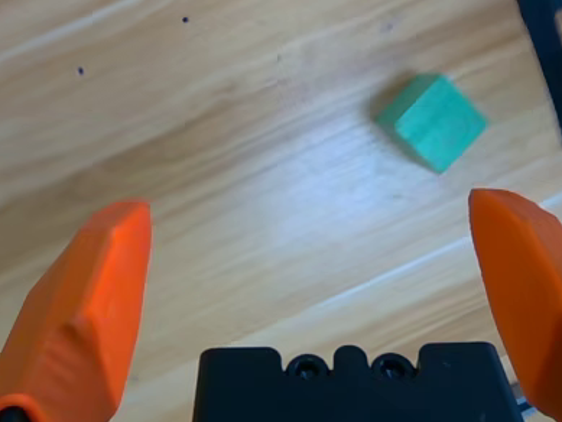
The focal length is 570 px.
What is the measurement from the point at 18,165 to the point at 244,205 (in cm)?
13.6

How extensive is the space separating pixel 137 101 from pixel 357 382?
11.20 inches

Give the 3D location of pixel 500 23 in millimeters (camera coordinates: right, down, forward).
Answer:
(135, -115, 343)

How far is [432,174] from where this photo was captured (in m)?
0.36

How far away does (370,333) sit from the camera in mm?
380

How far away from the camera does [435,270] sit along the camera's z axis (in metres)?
0.38

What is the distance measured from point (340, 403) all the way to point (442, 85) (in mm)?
264

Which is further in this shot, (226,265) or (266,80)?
(226,265)

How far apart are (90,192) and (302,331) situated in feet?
0.53

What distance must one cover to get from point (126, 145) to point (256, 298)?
0.12 meters

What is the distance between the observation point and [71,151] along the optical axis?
1.092ft

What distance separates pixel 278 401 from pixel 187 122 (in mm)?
279

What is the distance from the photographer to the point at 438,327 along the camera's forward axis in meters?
0.38

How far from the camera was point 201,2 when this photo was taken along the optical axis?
322 mm

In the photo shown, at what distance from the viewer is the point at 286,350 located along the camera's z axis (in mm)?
376

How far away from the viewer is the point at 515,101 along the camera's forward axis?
355 mm

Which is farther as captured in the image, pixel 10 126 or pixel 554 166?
pixel 554 166

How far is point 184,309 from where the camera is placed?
14.26 inches

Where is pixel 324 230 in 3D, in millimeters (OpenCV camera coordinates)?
(27, 12, 361)

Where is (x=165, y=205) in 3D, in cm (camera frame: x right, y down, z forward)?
(-7.0, -0.3, 34.6)
